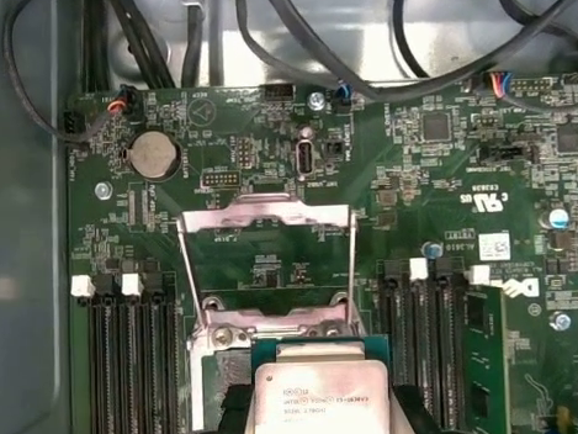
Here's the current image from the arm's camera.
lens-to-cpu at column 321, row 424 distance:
153 mm
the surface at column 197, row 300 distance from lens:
192 mm
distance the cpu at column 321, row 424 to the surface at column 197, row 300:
68 mm
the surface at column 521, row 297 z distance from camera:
208 mm
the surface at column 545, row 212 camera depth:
208 mm
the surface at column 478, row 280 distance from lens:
194 mm
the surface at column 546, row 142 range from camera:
210 mm
